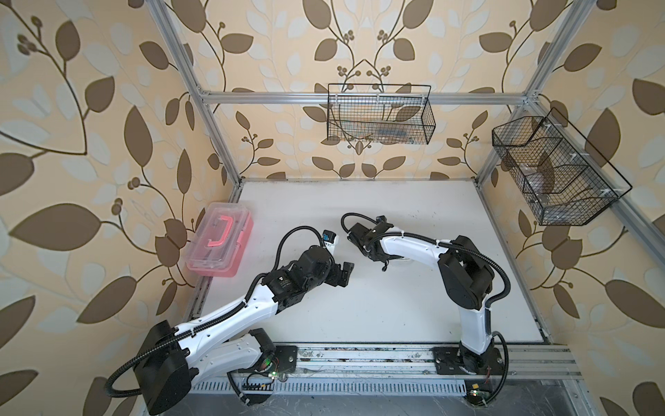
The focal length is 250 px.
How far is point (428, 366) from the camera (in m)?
0.745
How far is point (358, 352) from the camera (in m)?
0.768
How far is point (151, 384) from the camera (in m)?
0.419
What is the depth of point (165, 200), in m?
0.786
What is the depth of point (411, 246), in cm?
59.9
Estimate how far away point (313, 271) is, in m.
0.602
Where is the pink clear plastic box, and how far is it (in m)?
(219, 247), 0.883 m
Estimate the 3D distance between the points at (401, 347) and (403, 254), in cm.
35.6
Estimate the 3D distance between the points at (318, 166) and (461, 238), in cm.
80.5
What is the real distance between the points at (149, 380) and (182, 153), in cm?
68.1
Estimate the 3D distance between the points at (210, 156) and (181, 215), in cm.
30.2
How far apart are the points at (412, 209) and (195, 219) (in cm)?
86.8
